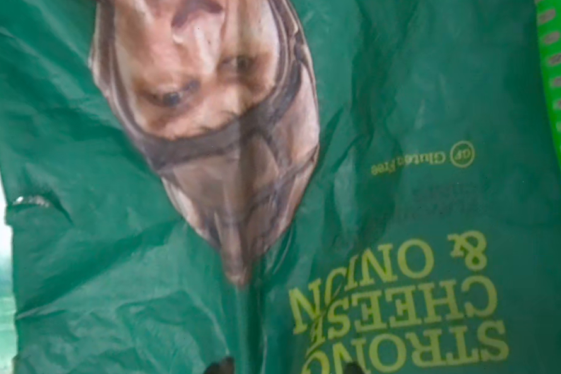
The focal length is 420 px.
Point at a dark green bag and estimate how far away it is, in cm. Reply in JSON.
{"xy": [258, 50], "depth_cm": 12.5}
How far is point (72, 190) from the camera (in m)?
0.134
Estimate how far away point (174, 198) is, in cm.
12.9
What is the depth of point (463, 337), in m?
0.136
